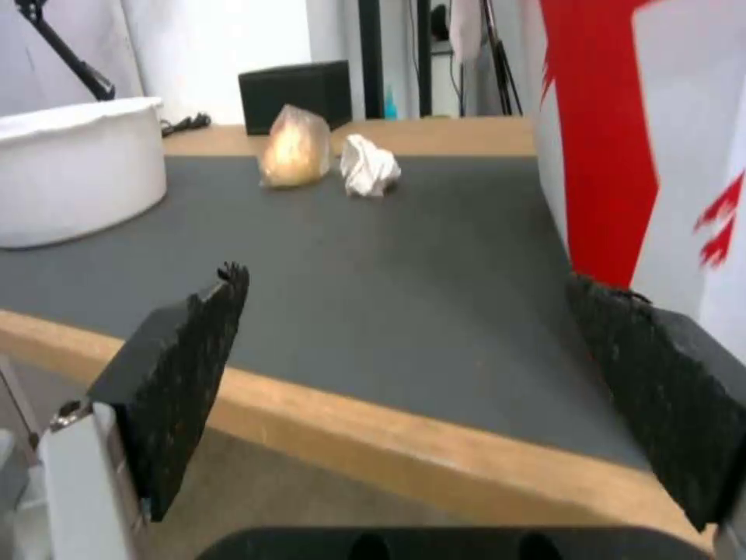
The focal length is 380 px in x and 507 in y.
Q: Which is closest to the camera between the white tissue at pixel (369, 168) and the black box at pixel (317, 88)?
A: white tissue
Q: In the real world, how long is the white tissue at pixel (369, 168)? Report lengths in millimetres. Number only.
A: 71
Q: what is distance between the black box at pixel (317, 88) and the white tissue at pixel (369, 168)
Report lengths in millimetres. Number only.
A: 371
